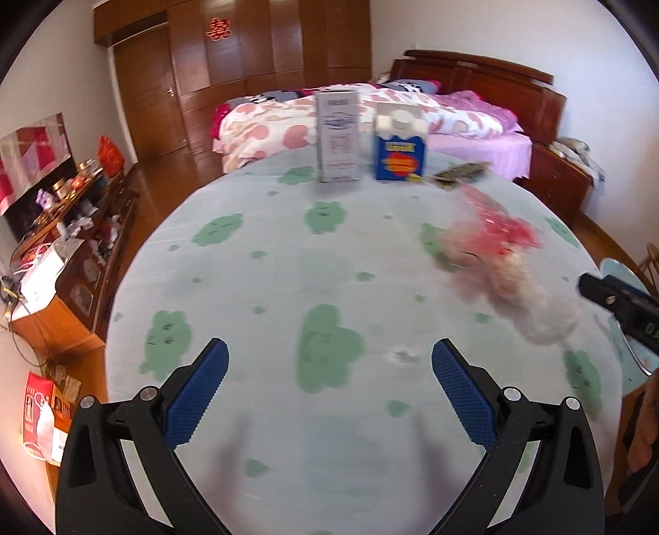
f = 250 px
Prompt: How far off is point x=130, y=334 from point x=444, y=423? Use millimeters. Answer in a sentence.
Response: The segment joining point x=444, y=423 and point x=130, y=334 has a length of 246mm.

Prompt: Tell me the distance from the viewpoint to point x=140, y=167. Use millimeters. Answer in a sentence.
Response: The distance between the camera and point x=140, y=167 comes out to 2666mm.

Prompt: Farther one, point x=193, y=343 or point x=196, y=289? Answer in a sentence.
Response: Between point x=193, y=343 and point x=196, y=289, the more distant from the lens is point x=196, y=289.

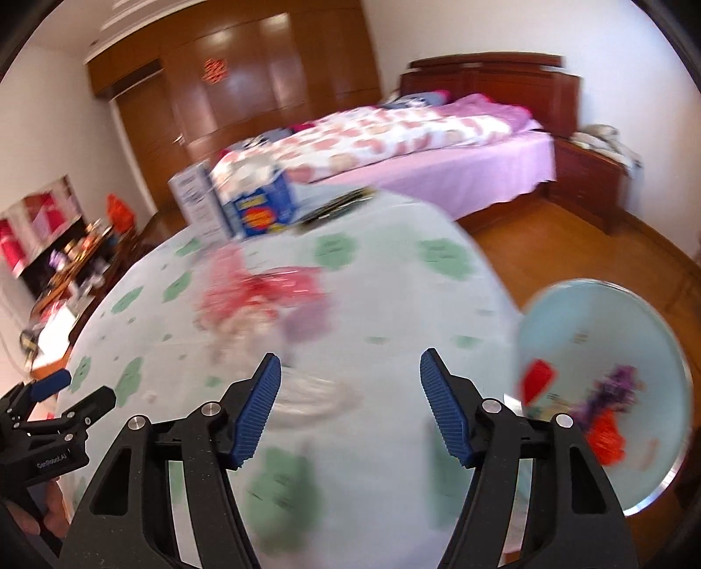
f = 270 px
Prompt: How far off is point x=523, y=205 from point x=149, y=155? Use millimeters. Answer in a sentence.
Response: The segment joining point x=149, y=155 and point x=523, y=205 has a length of 4167mm.

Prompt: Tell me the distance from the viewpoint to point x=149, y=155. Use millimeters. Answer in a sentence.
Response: The distance between the camera and point x=149, y=155 comes out to 2611mm.

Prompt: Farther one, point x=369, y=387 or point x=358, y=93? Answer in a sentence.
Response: Between point x=369, y=387 and point x=358, y=93, the more distant from the lens is point x=358, y=93.

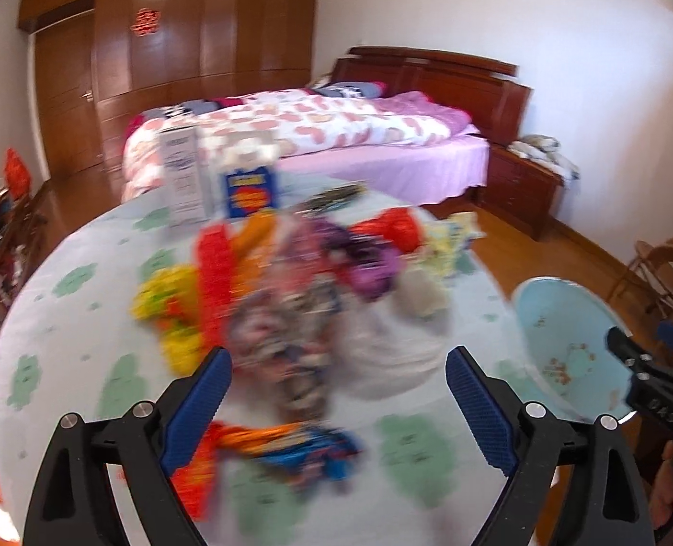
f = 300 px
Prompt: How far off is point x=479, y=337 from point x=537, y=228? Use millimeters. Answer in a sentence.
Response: The segment joining point x=537, y=228 and point x=479, y=337 has a length of 1800mm.

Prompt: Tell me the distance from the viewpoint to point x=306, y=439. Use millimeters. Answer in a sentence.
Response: The distance between the camera and point x=306, y=439 comes out to 141mm.

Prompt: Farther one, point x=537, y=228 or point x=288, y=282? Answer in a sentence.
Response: Between point x=537, y=228 and point x=288, y=282, the more distant from the lens is point x=537, y=228.

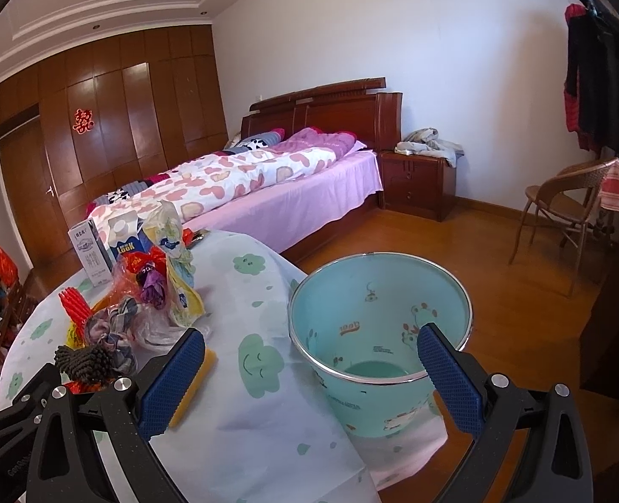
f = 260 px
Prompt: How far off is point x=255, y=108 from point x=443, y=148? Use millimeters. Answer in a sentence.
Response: The segment joining point x=443, y=148 and point x=255, y=108 has a length of 2256mm.

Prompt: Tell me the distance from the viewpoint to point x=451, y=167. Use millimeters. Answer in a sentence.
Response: The distance between the camera and point x=451, y=167 comes out to 1620mm.

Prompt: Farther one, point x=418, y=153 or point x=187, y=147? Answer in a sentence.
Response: Between point x=418, y=153 and point x=187, y=147, the more distant from the lens is point x=187, y=147.

